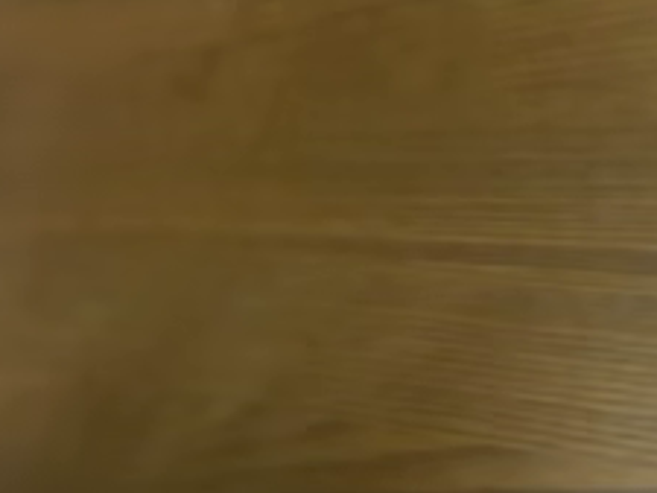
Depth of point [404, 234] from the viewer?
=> It's 47.0 cm away.
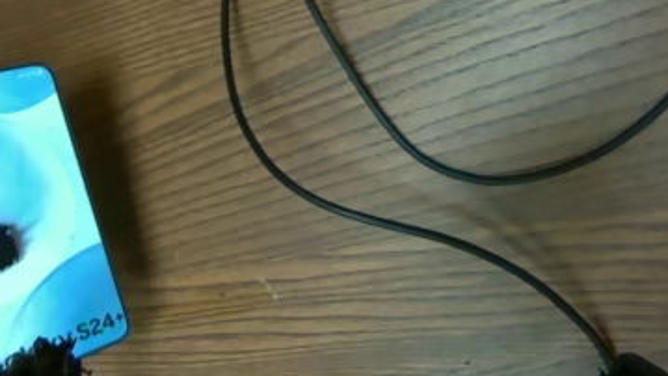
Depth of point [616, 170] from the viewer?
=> It's 28.8 cm away.
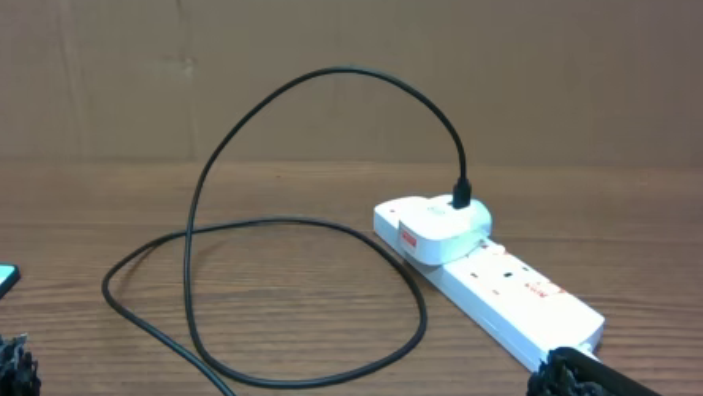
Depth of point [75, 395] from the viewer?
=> It's 30.5 cm away.
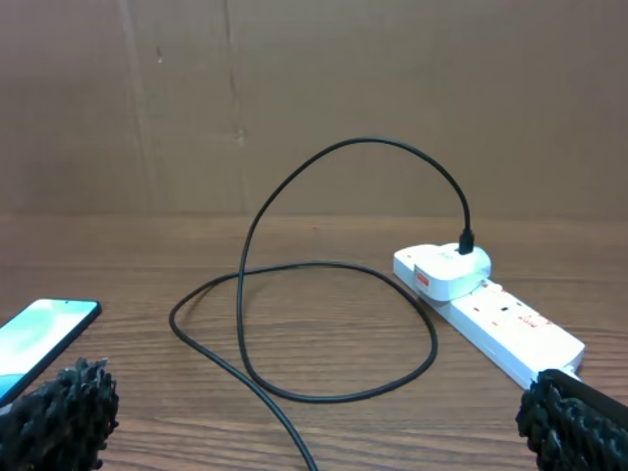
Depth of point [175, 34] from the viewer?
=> It's 56.0 cm away.
